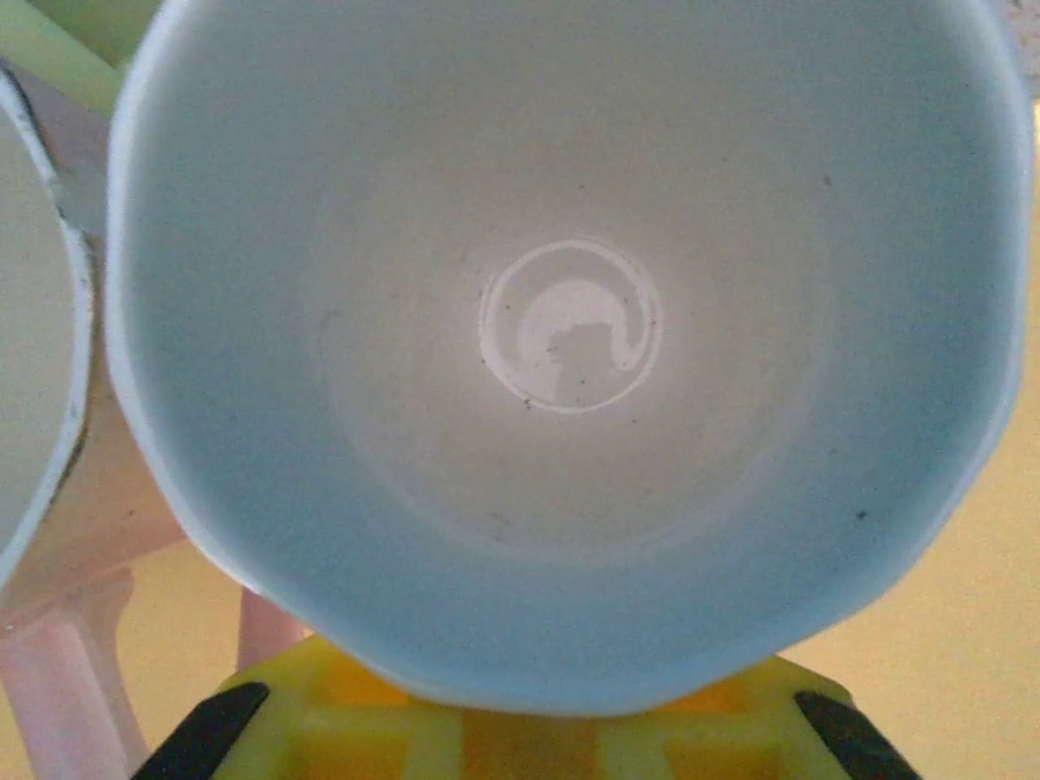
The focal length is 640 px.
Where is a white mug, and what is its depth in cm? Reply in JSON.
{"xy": [564, 345], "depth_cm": 14.3}
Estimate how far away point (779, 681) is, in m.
0.063
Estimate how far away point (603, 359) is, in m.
0.141
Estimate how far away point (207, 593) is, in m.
0.185
